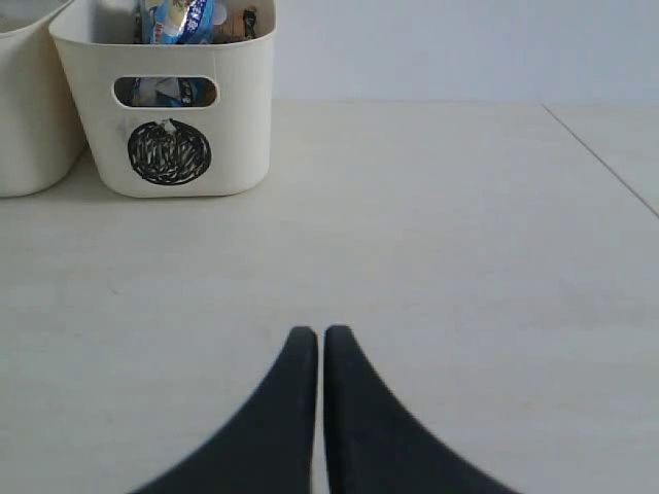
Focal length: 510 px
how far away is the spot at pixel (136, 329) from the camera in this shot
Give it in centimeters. Approx. 33.9 centimeters.
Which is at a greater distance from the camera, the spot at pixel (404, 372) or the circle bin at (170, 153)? The circle bin at (170, 153).
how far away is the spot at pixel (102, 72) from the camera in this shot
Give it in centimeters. Approx. 38.1 centimeters.
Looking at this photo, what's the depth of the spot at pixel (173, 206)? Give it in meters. Approx. 0.457 meters.
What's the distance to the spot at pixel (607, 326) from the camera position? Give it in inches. Approx. 14.0 inches.
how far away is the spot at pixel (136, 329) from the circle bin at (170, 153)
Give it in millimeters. Approx. 161 millimeters.
